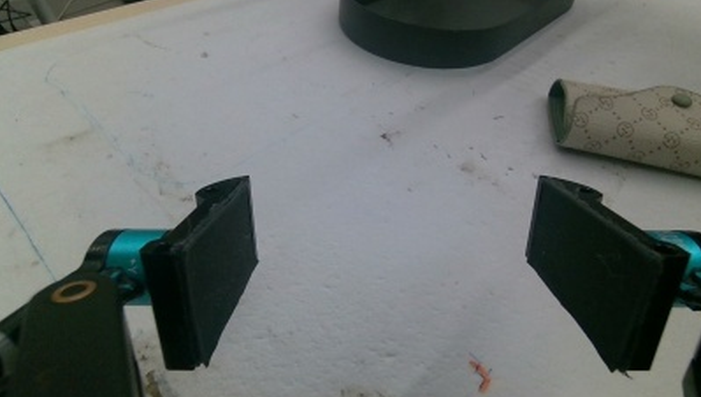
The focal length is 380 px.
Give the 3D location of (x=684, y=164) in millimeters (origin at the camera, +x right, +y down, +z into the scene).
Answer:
(191, -20, 212)

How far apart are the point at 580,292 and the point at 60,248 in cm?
19.1

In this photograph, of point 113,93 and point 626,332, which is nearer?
point 626,332

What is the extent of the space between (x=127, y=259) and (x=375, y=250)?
111mm

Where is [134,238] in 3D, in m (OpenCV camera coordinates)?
(-0.045, 0.008, 0.080)

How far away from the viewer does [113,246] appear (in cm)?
7.8

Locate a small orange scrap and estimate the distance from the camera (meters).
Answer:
[480, 371], 0.137 meters

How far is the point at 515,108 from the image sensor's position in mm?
264

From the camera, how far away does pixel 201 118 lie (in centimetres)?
23.2

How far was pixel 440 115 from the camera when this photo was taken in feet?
0.824

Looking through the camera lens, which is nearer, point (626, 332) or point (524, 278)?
point (626, 332)

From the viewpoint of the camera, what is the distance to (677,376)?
0.140 meters

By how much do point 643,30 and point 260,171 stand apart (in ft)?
1.382

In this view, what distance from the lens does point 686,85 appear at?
30.7cm

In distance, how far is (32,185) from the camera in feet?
0.611

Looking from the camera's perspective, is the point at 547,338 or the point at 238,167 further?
the point at 238,167

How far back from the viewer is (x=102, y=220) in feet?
0.571
